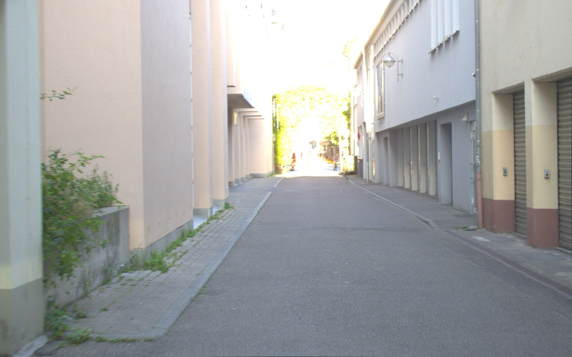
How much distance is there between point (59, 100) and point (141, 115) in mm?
1072

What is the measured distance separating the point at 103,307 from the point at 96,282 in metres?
0.91

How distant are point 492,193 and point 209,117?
6.38m

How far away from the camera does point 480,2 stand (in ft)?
75.8

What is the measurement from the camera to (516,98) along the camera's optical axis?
67.6 feet

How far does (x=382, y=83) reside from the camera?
170 ft

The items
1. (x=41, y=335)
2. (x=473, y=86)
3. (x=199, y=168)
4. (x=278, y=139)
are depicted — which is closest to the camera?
(x=41, y=335)

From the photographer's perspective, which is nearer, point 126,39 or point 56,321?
point 56,321

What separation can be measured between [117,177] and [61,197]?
14.8 ft

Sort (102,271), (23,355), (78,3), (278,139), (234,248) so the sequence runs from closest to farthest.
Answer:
(23,355)
(102,271)
(78,3)
(234,248)
(278,139)

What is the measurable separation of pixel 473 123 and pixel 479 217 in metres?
2.98

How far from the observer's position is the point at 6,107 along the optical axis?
7290 millimetres

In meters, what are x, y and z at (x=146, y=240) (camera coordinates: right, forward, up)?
(-1.78, 13.16, -0.84)

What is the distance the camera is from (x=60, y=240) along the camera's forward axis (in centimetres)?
853

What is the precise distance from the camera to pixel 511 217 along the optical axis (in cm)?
2066

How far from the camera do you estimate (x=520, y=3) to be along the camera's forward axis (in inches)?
737

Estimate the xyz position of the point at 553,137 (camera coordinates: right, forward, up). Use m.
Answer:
(4.55, 17.22, 0.63)

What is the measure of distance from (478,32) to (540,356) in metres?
16.2

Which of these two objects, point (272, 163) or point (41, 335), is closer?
point (41, 335)

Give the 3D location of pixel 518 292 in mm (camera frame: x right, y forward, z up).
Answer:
(2712, 11827, -1358)

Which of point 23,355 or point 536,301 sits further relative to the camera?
point 536,301

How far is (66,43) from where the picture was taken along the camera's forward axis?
13117 mm

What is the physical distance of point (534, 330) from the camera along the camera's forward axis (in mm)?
9279
